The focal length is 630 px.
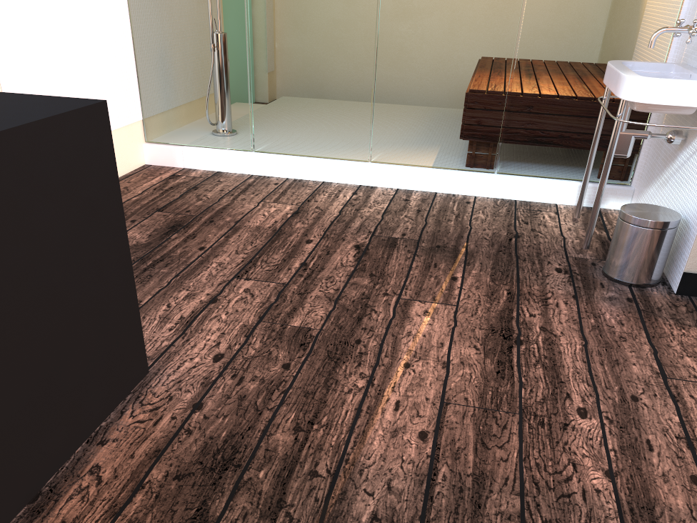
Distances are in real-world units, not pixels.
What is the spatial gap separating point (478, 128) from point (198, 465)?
2.43 m

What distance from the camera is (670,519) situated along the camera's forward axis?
139cm

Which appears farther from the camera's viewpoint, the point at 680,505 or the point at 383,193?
the point at 383,193

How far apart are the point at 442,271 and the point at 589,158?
0.98 meters

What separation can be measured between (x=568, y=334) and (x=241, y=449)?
1.17 meters

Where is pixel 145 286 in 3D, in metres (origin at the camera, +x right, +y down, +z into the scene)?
(-0.75, 0.09, 2.32)

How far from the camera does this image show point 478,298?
7.64 ft

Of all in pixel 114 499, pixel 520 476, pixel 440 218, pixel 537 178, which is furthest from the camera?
pixel 537 178

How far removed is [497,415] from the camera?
1700 millimetres

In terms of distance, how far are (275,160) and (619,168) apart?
1.84 m

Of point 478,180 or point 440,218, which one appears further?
point 478,180

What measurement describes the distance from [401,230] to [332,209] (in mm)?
420

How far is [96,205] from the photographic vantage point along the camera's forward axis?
1.46m

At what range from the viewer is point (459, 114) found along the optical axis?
3.33m

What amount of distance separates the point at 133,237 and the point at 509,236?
5.52 feet

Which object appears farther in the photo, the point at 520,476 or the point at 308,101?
the point at 308,101

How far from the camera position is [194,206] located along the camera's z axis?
3.16 metres

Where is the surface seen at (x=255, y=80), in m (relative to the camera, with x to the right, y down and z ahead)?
(-0.51, -0.99, 3.49)

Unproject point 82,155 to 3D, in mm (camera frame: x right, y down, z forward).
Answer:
(-580, -231, 1389)

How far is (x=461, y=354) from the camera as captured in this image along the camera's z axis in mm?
1970

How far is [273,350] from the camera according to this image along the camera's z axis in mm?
1956

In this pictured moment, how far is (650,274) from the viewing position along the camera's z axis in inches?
95.8

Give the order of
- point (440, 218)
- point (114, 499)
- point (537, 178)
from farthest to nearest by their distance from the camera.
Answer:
point (537, 178) > point (440, 218) > point (114, 499)
